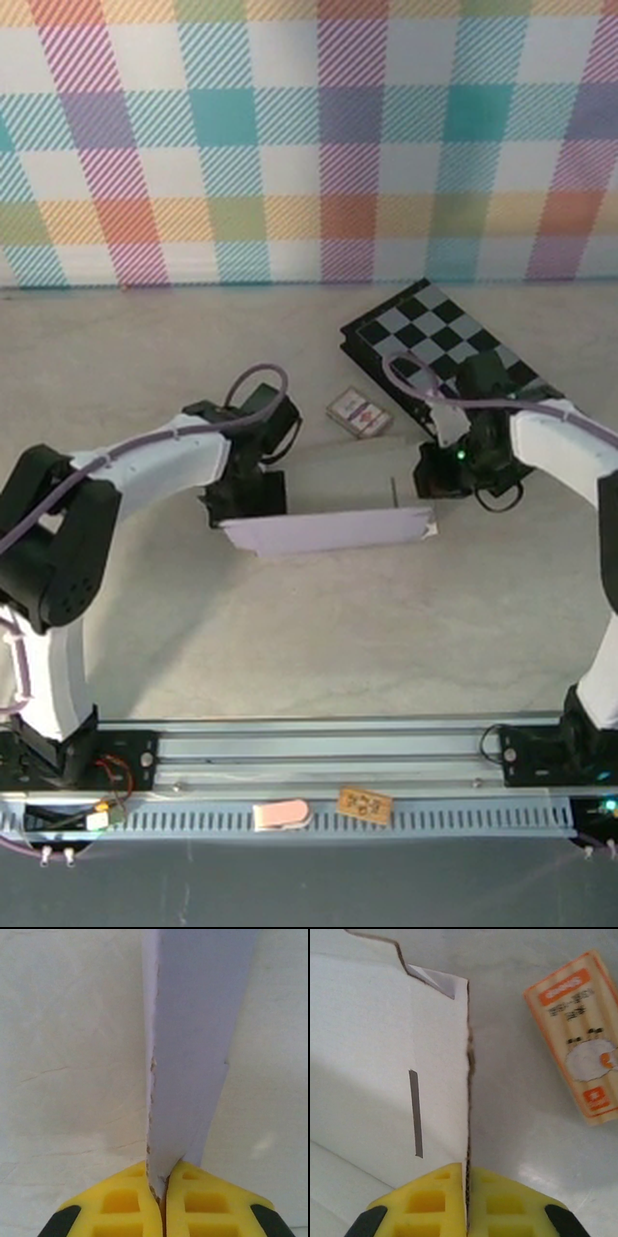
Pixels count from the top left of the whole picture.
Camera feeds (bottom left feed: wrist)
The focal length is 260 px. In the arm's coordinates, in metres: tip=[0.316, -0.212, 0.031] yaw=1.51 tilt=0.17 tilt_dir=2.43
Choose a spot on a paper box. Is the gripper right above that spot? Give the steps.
Paper box: at (193, 1039)
Spot straight below the gripper: (161, 1157)
Error right in the picture ≈ 0.010 m
Error up in the picture ≈ 0.048 m
Picture right, in the arm's axes = (cos(yaw), sin(yaw)) = (cos(1.51), sin(1.51)) = (0.061, 0.998)
Picture up, in the arm's axes = (-sin(yaw), cos(yaw)) = (-0.998, 0.061)
Move = error right · picture right + error up · picture up = 0.010 · (0.061, 0.998) + 0.048 · (-0.998, 0.061) = (-0.047, 0.013) m
Goal = tip + move = (0.316, -0.212) + (-0.047, 0.013) = (0.269, -0.199) m
Distance to move = √((-0.047)² + 0.013²) = 0.049 m
Lined up (within 0.02 m)? 0.049 ≥ 0.02, so no
